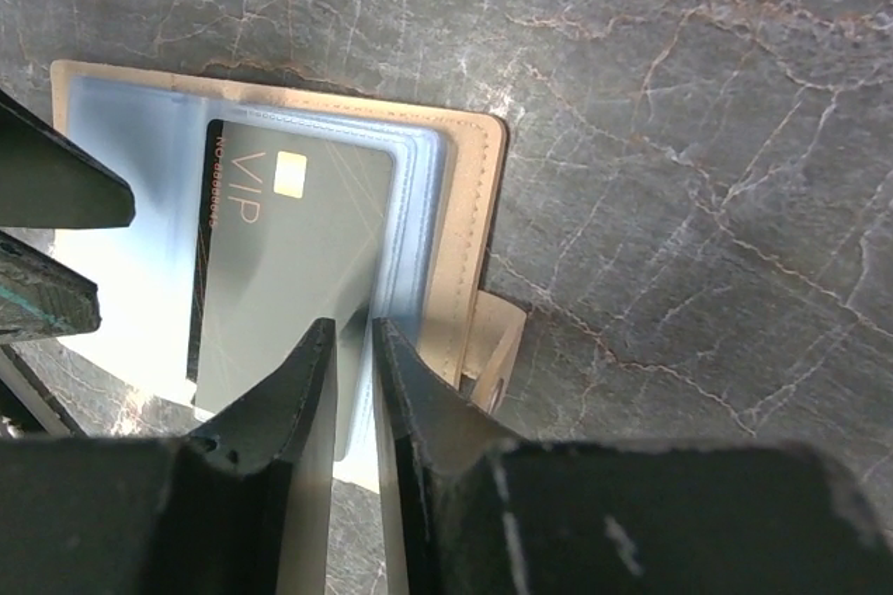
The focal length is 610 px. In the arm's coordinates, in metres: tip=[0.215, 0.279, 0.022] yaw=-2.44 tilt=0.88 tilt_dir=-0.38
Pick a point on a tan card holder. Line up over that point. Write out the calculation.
Tan card holder: at (472, 331)
Spot straight below the gripper: (381, 318)
Offset right in the image ~ 0.026 m
Offset up in the image ~ 0.000 m
Image right, in the arm's axes = (cos(yaw), sin(yaw)) = (cos(-2.44), sin(-2.44)) = (-0.764, -0.645)
Image up, in the arm's axes = (-sin(yaw), cos(yaw)) = (0.645, -0.764)
Move = offset right * image right + offset up * image up = 0.026 * (-0.764, -0.645) + 0.000 * (0.645, -0.764) = (-0.020, -0.017) m
Target = tip + move = (0.215, 0.279) + (-0.020, -0.017) = (0.195, 0.262) m
Distance to move = sqrt((-0.020)**2 + (-0.017)**2) = 0.026 m
Lined up already (within 0.02 m)? 0.026 >= 0.02, so no
